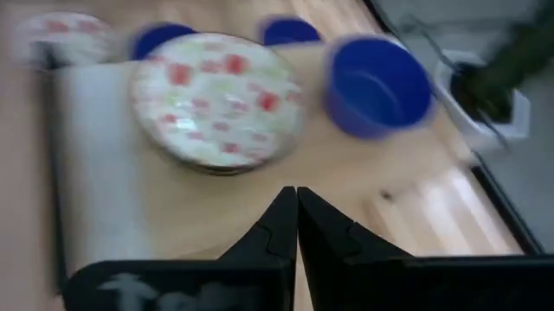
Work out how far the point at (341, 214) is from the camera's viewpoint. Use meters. 0.08 meters
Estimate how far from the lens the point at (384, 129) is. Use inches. 10 inches
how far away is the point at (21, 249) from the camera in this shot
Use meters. 0.32 meters
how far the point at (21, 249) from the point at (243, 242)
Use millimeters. 396 millimeters
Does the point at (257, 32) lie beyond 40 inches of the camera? No
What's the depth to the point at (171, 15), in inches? 20 inches
